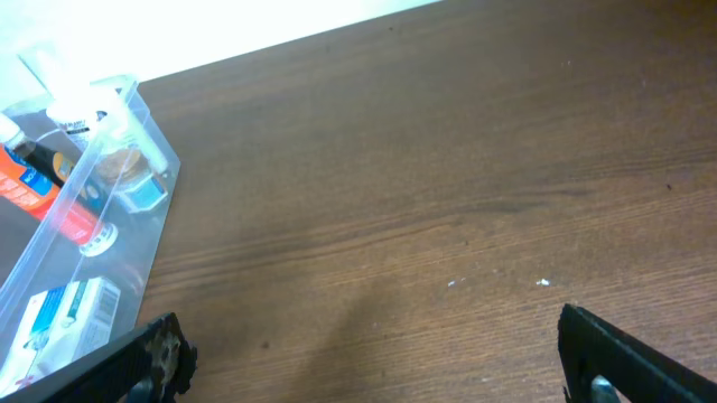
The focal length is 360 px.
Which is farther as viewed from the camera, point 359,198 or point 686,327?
point 359,198

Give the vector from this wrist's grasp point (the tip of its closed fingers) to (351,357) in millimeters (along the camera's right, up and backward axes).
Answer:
(-2, -60, -124)

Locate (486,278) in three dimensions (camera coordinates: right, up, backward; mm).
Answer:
(86, -51, -236)

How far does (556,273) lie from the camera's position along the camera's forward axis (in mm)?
229

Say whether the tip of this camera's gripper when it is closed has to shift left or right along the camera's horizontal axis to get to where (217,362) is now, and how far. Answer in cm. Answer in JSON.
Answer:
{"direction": "left", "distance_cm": 8.9}

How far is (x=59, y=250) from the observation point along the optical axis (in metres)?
0.213

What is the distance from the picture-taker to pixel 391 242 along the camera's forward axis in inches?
10.64

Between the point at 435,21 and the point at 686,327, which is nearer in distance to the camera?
the point at 686,327

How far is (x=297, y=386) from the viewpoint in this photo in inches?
8.41

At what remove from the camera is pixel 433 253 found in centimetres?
25.7

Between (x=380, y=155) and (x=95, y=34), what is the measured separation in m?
0.477

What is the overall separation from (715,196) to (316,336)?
28.2 cm

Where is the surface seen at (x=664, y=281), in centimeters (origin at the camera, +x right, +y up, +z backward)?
(18.3, -4.8, -21.2)

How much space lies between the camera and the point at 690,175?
0.258 meters

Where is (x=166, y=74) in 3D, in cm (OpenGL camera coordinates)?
(-30.0, 20.0, -57.3)

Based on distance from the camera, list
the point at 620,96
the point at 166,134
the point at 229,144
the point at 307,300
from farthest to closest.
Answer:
the point at 166,134 → the point at 229,144 → the point at 620,96 → the point at 307,300

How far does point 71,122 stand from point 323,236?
0.249 m

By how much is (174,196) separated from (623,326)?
373 millimetres

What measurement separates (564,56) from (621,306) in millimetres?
290

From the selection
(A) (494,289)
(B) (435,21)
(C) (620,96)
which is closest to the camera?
(A) (494,289)

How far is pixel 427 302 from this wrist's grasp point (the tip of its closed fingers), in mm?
149

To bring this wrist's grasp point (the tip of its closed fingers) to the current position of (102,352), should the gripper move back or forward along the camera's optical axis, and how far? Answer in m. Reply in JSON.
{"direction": "back", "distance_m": 0.026}

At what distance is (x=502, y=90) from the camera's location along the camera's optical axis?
1.214 ft

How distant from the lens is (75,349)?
0.216 m

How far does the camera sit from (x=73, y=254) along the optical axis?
8.80 inches

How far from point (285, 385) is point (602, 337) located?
18.9 cm

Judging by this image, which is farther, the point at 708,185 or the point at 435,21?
the point at 435,21
